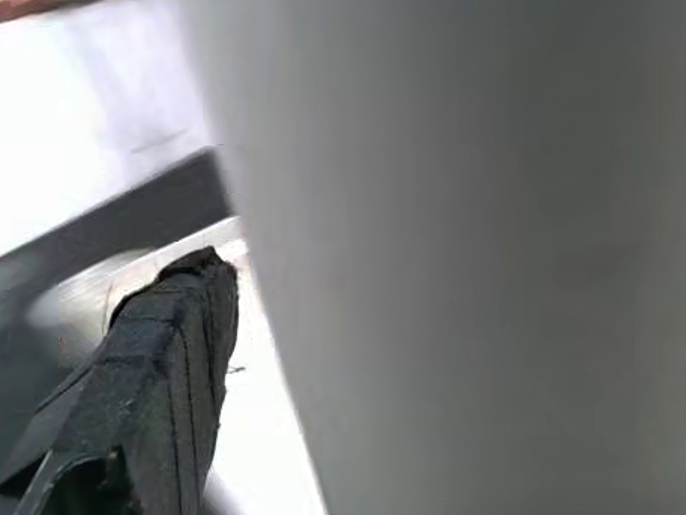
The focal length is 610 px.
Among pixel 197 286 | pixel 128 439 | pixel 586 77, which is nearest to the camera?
pixel 586 77

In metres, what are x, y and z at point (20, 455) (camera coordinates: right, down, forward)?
(-0.033, 0.020, 0.063)

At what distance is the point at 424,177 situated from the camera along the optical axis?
4.3 cm

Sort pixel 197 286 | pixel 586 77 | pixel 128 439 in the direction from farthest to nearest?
pixel 197 286, pixel 128 439, pixel 586 77

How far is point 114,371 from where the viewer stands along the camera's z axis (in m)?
0.069

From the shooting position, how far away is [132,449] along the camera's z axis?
6.2 cm

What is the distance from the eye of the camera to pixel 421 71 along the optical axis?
4.0 cm

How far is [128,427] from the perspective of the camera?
0.205ft

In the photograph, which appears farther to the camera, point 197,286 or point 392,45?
point 197,286

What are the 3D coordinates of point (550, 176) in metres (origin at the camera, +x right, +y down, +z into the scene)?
(0.014, -0.006, 0.041)

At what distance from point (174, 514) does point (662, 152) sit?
0.062 meters

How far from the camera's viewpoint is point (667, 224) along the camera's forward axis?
44 millimetres

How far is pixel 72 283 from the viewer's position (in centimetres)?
47.2

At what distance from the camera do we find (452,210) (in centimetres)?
4.4

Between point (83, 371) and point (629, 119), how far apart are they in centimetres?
6.2

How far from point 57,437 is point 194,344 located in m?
0.021

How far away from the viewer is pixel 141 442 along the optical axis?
0.064 m

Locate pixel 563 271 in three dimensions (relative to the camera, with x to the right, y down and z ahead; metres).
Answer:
(0.016, 0.001, 0.045)

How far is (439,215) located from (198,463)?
5.2cm

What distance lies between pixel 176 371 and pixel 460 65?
51mm

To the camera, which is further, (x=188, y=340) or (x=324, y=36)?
(x=188, y=340)

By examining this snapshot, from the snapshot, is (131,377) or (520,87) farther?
(131,377)
